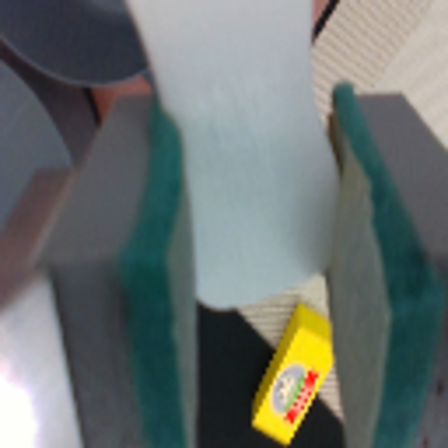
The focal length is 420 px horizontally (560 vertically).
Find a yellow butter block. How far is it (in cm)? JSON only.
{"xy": [302, 362], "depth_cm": 35.4}
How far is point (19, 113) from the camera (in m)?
0.25
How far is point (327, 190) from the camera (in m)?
0.07
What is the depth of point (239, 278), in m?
0.08
